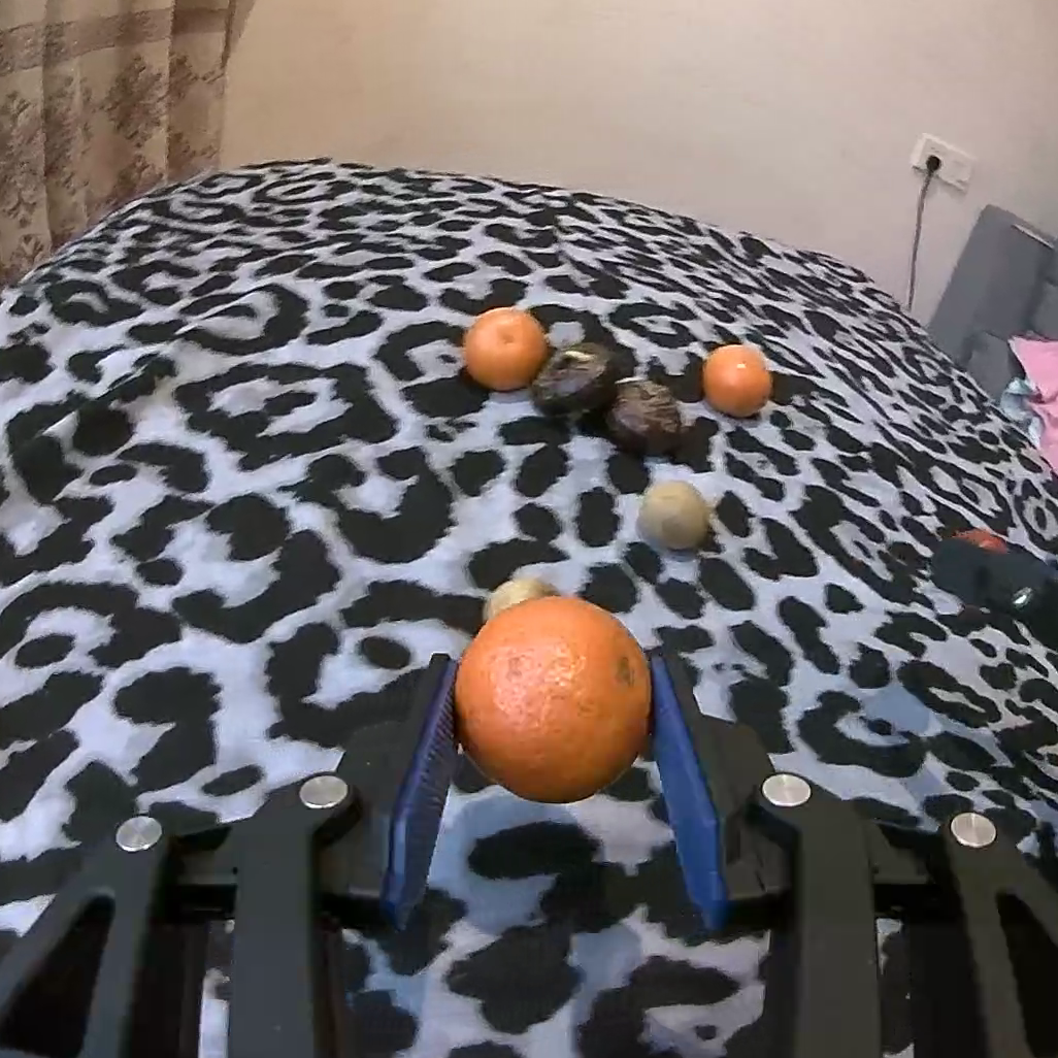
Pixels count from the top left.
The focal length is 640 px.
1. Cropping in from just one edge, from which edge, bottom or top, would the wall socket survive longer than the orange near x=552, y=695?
Bottom
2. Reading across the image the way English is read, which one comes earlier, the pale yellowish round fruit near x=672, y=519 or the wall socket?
The pale yellowish round fruit
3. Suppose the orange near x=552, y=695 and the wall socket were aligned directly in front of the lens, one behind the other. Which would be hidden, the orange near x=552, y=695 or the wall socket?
The wall socket
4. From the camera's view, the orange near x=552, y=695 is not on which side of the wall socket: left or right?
Right
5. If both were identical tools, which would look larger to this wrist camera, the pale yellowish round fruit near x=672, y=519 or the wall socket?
The pale yellowish round fruit
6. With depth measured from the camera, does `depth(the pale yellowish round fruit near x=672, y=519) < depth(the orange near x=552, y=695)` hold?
No
